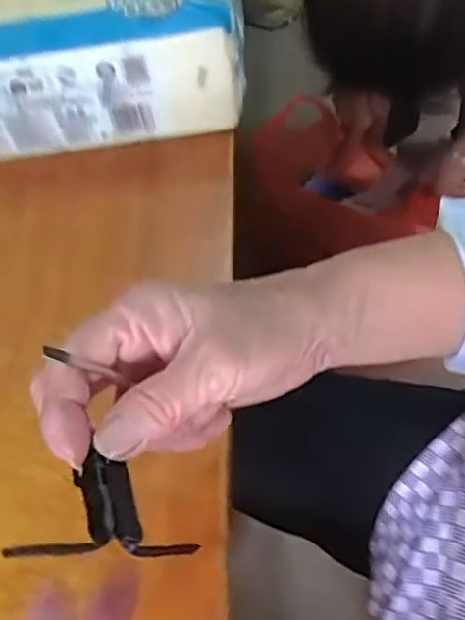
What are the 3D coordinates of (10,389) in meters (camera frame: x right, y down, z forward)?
(-0.148, 0.054, 0.405)

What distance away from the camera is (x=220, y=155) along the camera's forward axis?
507 millimetres

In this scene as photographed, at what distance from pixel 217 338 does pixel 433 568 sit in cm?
26.3

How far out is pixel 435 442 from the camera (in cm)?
43.4

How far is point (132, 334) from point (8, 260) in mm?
256

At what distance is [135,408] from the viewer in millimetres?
234

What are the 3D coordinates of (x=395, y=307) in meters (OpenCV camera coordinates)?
(0.075, 0.000, 0.294)

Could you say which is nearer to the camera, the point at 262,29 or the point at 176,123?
the point at 176,123

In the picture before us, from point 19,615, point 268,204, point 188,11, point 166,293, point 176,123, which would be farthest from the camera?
point 268,204

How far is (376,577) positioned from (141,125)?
387mm

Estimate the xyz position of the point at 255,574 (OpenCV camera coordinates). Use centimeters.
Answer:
(3.3, 39.0, 88.3)

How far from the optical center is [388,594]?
1.433ft

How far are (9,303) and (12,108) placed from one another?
0.145 metres

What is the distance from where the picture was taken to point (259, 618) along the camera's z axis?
855 millimetres

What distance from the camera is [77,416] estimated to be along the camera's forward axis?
232mm

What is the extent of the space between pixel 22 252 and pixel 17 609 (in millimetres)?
251

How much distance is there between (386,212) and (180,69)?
43.8 centimetres

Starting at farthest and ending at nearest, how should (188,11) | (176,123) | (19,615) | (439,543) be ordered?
1. (176,123)
2. (188,11)
3. (439,543)
4. (19,615)

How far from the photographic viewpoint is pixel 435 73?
0.550m

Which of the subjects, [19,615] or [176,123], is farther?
[176,123]

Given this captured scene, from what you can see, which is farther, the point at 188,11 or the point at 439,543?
the point at 188,11

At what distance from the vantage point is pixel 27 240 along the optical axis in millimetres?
469

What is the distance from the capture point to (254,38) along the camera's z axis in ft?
4.816
